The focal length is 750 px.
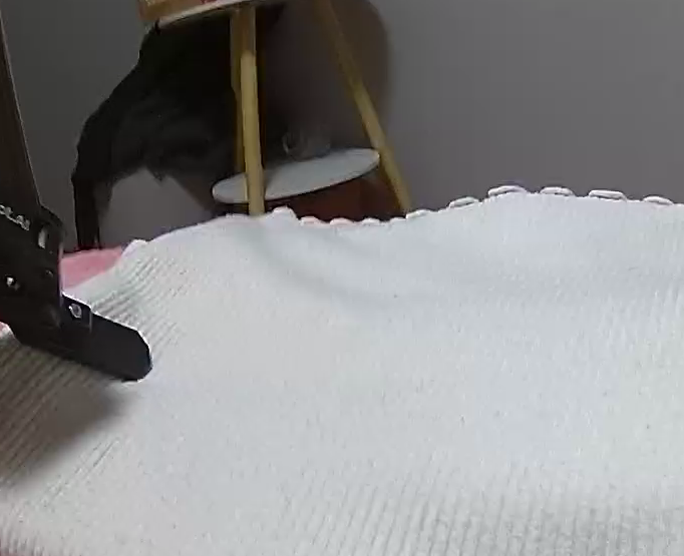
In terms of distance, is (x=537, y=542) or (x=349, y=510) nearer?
(x=537, y=542)

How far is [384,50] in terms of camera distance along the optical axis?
1744mm

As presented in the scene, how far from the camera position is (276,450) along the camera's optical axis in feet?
0.596

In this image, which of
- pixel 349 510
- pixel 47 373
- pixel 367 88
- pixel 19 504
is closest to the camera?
pixel 349 510

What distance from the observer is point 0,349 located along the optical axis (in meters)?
0.229

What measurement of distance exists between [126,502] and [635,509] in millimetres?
125

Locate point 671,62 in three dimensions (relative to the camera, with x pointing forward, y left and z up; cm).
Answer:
(144.8, -66.5, 48.5)

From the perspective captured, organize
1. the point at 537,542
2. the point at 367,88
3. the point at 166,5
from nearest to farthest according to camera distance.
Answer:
the point at 537,542, the point at 166,5, the point at 367,88

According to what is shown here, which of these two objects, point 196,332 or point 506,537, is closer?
point 506,537

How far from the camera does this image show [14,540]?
0.187 meters

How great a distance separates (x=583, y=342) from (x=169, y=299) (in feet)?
0.464

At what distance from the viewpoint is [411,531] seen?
0.147 metres

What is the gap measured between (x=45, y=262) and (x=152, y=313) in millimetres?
58

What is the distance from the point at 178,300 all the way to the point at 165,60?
161.6cm

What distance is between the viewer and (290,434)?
18.7 centimetres

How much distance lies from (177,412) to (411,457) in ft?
0.236

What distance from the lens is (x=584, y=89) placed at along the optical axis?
1.563 meters

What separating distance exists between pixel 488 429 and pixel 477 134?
161.3cm

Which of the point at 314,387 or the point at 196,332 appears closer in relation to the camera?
the point at 314,387

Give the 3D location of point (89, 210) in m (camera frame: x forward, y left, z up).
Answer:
(1.804, 0.635, 0.184)

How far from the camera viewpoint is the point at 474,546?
13.9 cm

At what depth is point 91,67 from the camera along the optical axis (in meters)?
2.191

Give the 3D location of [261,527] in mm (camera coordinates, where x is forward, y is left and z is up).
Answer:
(157, 19, -53)
